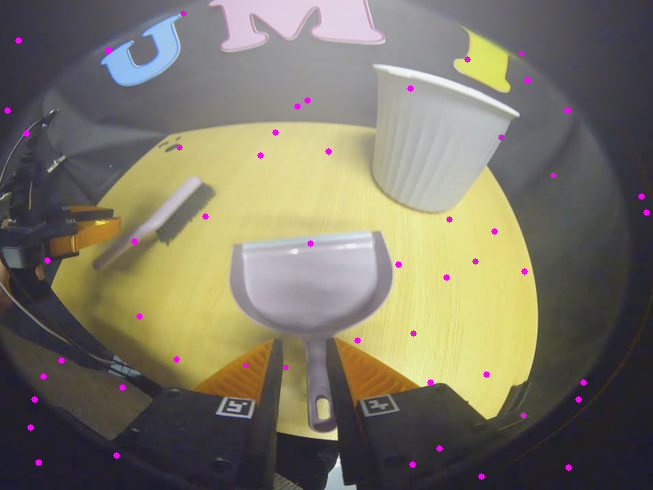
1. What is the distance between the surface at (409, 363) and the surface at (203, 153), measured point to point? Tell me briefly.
That's roughly 62.6 cm.
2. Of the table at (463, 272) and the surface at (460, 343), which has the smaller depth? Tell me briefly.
The closer one is the surface at (460, 343).
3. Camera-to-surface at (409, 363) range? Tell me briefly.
The depth is 19.8 cm.
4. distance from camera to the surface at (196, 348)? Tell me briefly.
Approximately 19.5 cm.
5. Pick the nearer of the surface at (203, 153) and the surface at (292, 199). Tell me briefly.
I'd say the surface at (292, 199).
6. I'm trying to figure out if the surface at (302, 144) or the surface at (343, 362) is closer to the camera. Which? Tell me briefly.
The surface at (343, 362) is closer.
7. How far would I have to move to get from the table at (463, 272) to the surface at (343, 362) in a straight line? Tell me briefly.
Approximately 23.9 cm.
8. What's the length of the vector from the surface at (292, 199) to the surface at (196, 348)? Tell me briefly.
Just about 27.9 cm.
